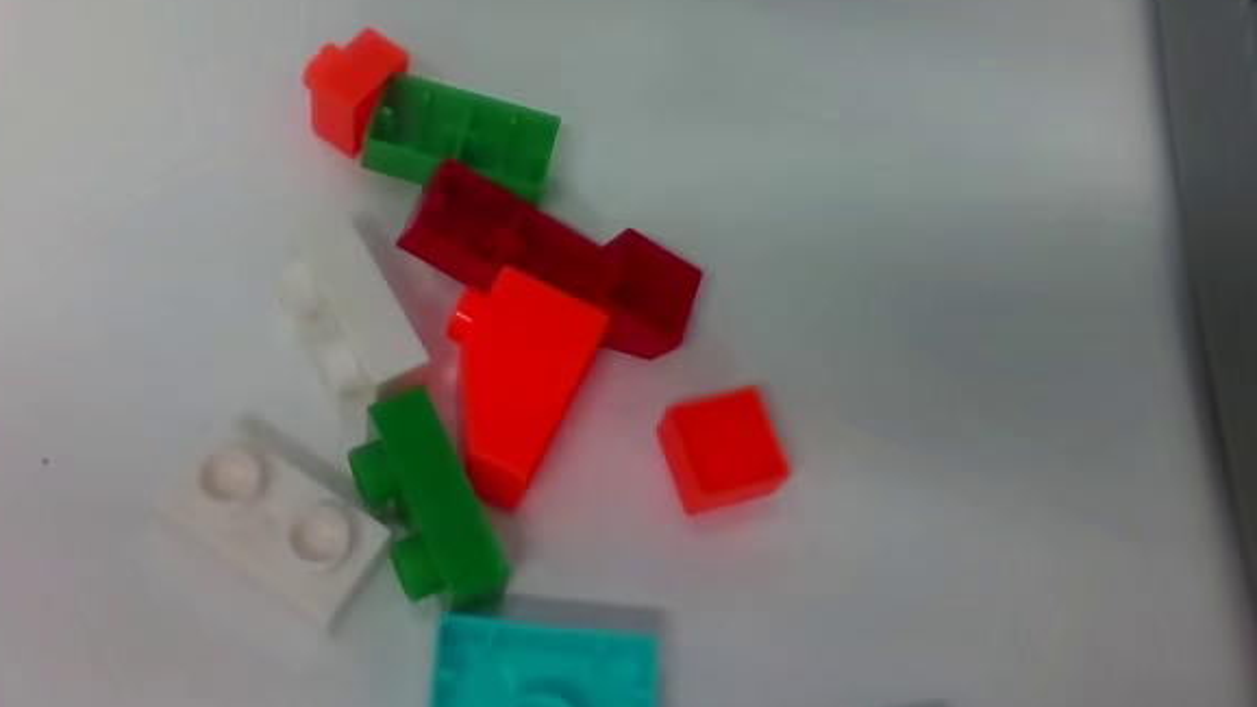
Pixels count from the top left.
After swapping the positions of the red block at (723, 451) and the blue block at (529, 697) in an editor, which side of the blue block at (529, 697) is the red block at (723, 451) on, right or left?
left
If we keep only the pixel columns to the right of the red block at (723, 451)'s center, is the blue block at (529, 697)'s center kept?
no
